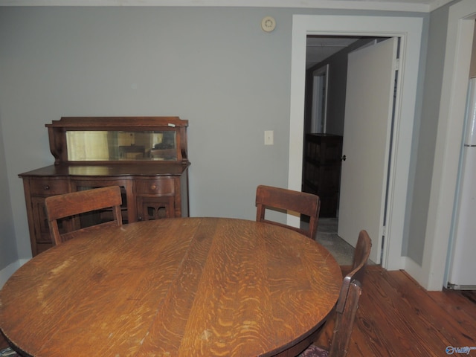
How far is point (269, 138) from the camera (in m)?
2.695
